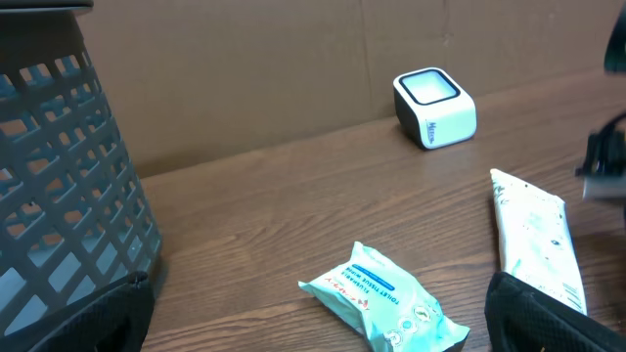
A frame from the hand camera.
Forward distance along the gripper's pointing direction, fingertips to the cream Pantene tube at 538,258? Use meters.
0.114 meters
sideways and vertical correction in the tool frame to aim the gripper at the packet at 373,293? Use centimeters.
right 4.6 centimeters; down 11.9 centimeters
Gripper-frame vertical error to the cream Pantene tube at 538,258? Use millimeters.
down 86 millimeters
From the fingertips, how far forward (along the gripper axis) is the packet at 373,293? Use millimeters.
112 millimeters
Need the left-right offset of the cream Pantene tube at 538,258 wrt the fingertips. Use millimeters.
right 168 millimeters
